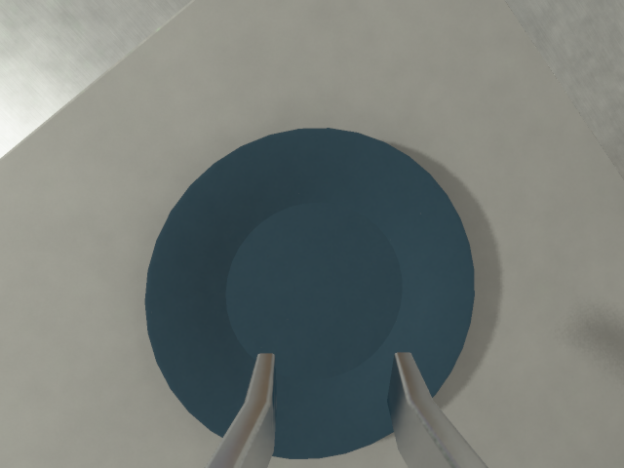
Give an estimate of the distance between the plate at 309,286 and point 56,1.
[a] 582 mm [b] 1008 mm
[b] 1008 mm
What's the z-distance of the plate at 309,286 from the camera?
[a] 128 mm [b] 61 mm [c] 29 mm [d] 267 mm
[d] 267 mm
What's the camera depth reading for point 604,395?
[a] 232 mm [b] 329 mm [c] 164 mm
[b] 329 mm
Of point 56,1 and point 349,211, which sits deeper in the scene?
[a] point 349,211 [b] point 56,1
[b] point 56,1
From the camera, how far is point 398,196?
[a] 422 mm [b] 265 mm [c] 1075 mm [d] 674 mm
[b] 265 mm
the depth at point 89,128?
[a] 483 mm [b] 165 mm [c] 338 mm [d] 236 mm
[d] 236 mm
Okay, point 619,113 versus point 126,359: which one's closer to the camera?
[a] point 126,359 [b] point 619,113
[a] point 126,359
